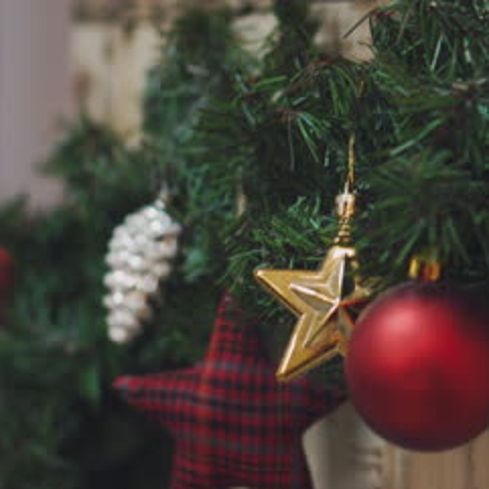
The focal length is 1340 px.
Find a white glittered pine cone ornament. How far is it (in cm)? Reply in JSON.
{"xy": [138, 268], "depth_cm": 61.8}
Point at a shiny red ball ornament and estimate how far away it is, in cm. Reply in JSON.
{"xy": [429, 366], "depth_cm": 45.3}
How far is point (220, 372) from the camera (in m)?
0.590
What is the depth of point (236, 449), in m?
0.583
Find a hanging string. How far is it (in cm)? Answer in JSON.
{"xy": [347, 199], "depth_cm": 51.4}
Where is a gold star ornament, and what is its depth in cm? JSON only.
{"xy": [319, 303], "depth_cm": 51.0}
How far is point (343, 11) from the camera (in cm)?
62.2
